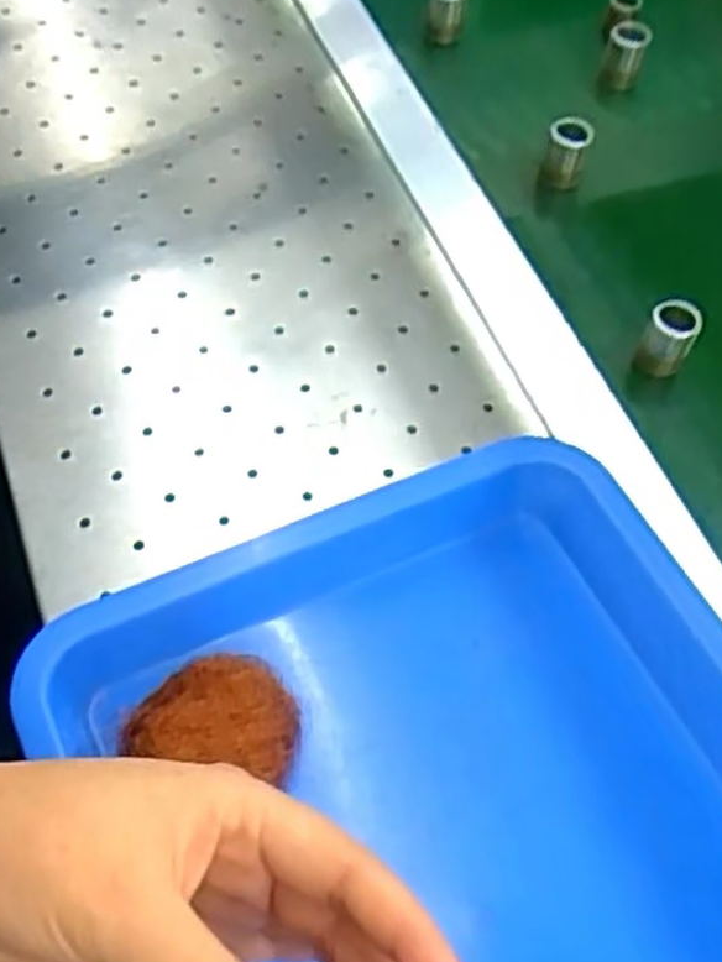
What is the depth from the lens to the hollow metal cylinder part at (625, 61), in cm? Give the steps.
Opposite edges: (636, 20), (609, 92)
Actual span across the line of sight ≈ 4.6 cm
Apparent span = sqrt((636 - 609)^2 + (92 - 20)^2) = 77 px
Focal length ≈ 970 px
Distance = focal length * actual span / apparent span = 970 * 4.6 / 77 = 57.9 cm
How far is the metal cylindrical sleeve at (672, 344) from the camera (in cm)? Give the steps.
Opposite edges: (685, 299), (652, 379)
Actual span across the line of sight ≈ 4.2 cm
Apparent span = sqrt((685 - 652)^2 + (379 - 299)^2) = 87 px
Distance = focal length * actual span / apparent span = 970 * 4.2 / 87 = 46.8 cm
